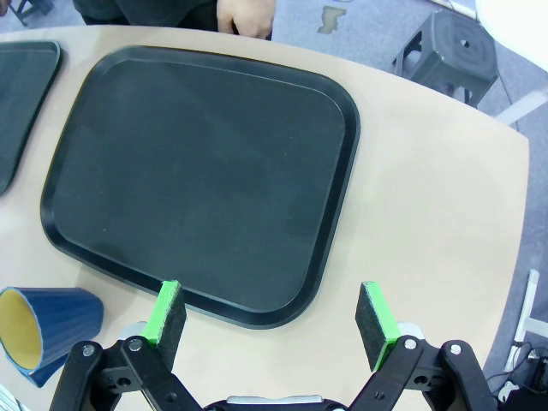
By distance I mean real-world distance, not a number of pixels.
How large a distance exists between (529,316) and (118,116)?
5.605 ft

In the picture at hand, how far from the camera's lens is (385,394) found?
0.244 feet

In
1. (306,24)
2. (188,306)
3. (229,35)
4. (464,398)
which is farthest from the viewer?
(306,24)

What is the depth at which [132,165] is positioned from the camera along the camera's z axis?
0.318 meters

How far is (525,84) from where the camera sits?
1.173 meters

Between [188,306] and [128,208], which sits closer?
[188,306]

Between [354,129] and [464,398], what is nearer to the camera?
[464,398]

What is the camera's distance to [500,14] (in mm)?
324

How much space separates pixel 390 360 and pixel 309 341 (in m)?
0.222

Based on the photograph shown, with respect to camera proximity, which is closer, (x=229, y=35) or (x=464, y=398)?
(x=464, y=398)

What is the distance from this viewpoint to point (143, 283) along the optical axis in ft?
0.961

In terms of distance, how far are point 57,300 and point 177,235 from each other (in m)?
0.142

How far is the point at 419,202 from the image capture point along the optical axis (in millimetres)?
301

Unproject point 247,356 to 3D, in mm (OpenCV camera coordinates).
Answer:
(-27, 148, 294)

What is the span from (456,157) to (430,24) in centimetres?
84.4

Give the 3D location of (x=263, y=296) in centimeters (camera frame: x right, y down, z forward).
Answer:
(-1.1, 8.2, 29.7)

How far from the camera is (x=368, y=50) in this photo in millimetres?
1256

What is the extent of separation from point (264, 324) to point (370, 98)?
0.854 feet

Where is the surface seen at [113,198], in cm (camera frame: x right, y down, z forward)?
(-18.1, -1.6, 31.6)

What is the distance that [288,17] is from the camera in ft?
4.224

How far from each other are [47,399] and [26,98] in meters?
0.456

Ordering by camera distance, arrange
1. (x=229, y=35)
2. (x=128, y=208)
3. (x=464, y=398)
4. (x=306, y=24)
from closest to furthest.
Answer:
(x=464, y=398) < (x=128, y=208) < (x=229, y=35) < (x=306, y=24)

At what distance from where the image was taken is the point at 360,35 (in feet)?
4.152
